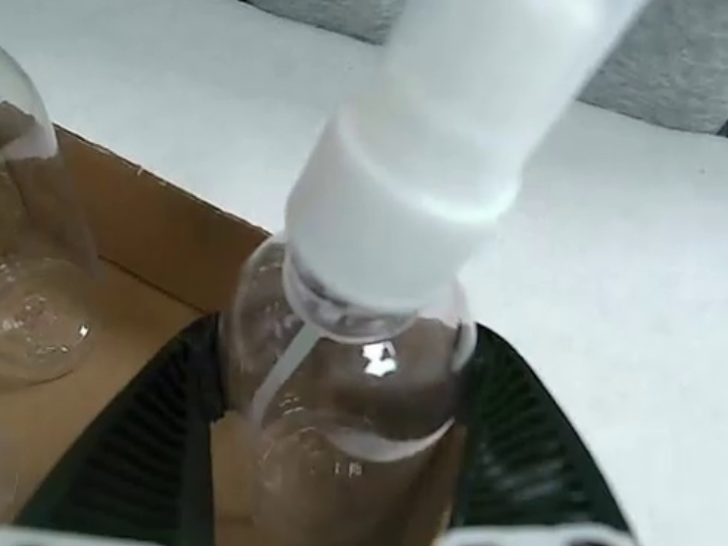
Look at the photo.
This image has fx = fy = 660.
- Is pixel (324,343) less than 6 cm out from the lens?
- no
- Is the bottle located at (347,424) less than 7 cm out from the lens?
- no
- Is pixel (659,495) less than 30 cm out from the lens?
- yes
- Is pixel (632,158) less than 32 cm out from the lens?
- yes
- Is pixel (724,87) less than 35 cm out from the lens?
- yes
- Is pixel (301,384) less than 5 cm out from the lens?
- no
